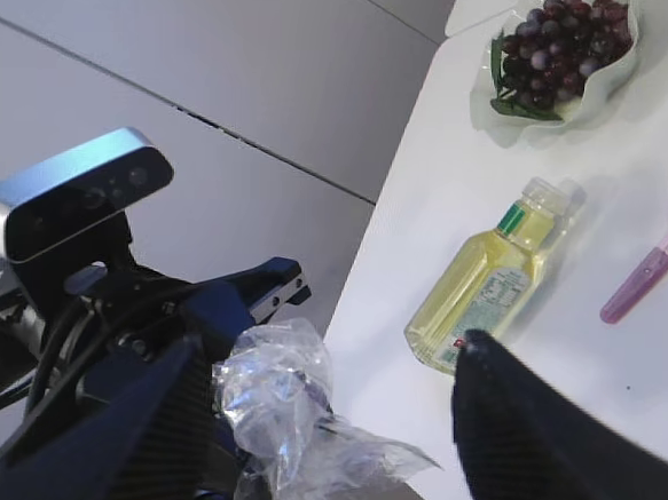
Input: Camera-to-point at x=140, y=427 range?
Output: 83 mm
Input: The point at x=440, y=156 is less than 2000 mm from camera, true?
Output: yep
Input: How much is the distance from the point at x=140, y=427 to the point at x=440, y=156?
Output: 739 mm
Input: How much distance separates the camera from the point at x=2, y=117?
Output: 1017 mm
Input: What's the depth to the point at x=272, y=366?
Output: 167 mm
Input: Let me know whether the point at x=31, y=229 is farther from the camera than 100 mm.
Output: yep
